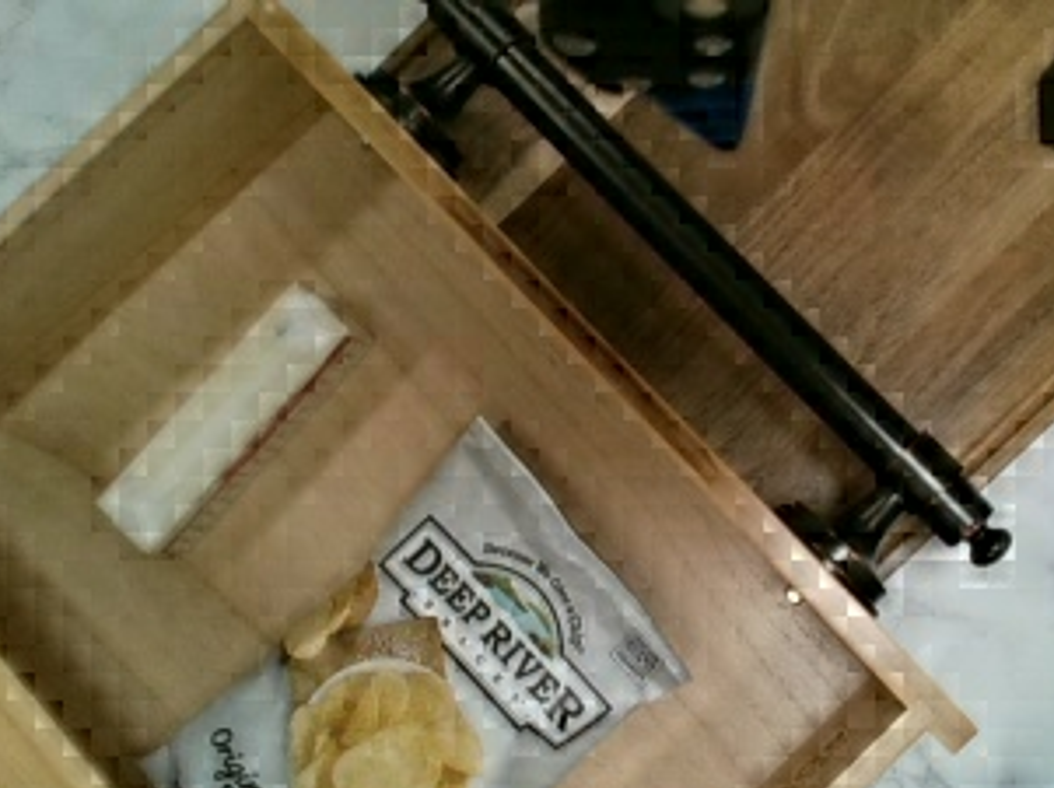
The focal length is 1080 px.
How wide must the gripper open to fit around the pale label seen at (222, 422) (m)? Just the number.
0.033
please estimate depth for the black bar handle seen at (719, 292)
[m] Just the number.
0.388
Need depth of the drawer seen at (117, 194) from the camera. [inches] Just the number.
16.0
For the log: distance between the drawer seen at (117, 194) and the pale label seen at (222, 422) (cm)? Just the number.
9.3
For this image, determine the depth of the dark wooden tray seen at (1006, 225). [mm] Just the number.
451
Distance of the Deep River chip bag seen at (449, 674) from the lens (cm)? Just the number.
39.7
